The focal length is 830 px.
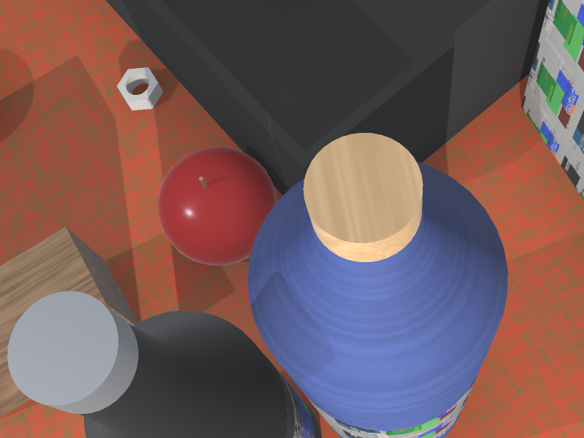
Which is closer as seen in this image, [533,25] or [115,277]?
[533,25]

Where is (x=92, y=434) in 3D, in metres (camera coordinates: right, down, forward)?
(-0.072, 0.078, 0.300)

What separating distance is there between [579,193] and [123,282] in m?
0.30

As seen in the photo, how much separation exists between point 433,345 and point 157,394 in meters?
0.09

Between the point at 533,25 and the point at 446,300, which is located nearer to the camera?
the point at 446,300

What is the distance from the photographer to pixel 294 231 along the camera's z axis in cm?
24.8

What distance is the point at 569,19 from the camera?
42.5cm

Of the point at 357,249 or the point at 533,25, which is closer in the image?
the point at 357,249

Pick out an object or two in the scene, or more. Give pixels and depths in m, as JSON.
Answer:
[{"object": "bottle", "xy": [379, 289], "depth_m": 0.231}]

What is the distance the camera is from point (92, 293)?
47.1cm

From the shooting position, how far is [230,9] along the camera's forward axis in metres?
0.60

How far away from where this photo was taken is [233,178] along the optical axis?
48.6cm

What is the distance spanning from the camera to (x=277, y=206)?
0.950 ft

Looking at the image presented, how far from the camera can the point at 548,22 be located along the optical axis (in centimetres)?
45.0

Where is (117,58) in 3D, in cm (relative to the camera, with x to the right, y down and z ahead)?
(-12.7, -11.7, 60.4)

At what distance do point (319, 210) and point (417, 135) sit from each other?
30.3 cm

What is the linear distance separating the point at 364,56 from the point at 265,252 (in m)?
0.33

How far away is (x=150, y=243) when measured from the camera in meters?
0.55
